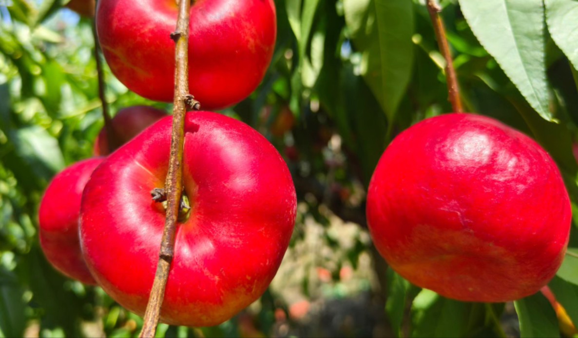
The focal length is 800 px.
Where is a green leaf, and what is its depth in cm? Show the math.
Location: (38, 149)
Opposite edges: (18, 129), (58, 170)
Apparent size = sqrt((58 - 18)^2 + (170 - 129)^2) = 57 px
Physical size: about 2.7 cm
Distance = focal length * physical size / apparent size = 800 * 2.7 / 57 = 37.9 cm
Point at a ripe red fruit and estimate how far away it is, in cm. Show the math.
Location: (210, 229)
Opposite edges: (89, 266), (290, 176)
Apparent size = sqrt((290 - 89)^2 + (266 - 176)^2) = 220 px
Physical size: about 6.6 cm
Distance = focal length * physical size / apparent size = 800 * 6.6 / 220 = 24.0 cm
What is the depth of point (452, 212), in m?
0.245
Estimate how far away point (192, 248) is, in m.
0.234
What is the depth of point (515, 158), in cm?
24.7
